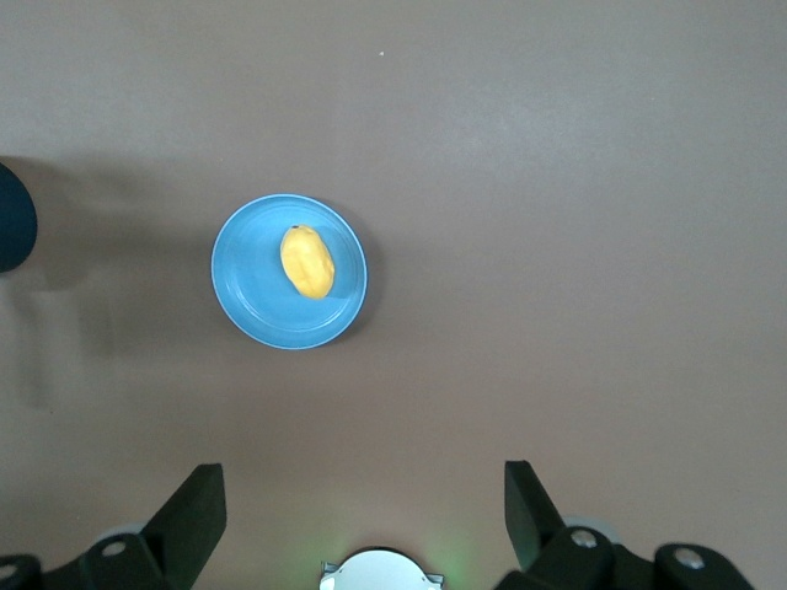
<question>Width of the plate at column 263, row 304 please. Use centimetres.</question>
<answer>It measures about 19.9 centimetres.</answer>
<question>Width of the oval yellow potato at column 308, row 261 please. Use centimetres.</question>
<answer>It measures about 5.5 centimetres.</answer>
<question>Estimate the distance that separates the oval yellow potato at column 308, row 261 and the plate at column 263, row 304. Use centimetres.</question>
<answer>~12.0 centimetres</answer>
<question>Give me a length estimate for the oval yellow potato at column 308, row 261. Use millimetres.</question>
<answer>I make the oval yellow potato at column 308, row 261 about 86 millimetres.</answer>
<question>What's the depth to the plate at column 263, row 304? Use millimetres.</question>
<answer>Its depth is about 622 millimetres.</answer>
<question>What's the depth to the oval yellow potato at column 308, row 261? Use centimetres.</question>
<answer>Around 54.1 centimetres.</answer>
